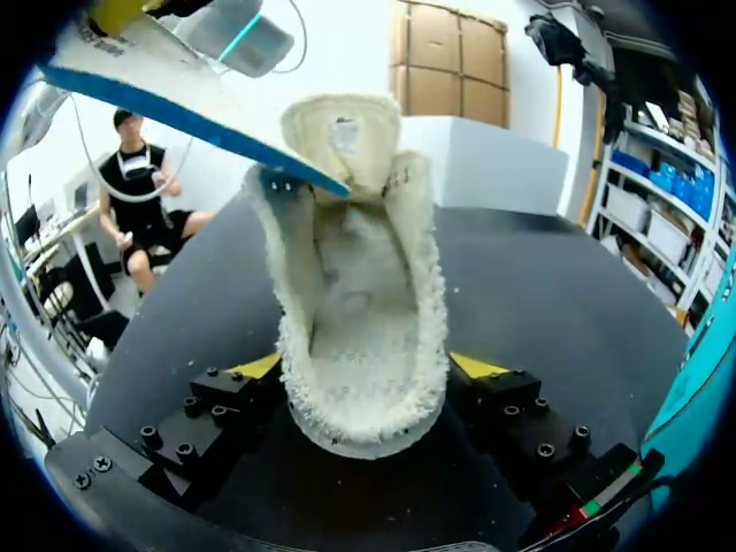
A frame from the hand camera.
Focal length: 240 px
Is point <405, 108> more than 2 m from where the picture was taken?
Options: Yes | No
No
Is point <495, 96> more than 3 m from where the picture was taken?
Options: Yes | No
No
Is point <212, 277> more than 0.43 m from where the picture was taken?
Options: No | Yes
No
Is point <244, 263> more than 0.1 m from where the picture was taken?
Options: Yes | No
Yes
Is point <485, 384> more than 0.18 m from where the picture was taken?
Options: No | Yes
No
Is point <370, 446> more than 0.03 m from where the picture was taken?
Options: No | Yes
Yes
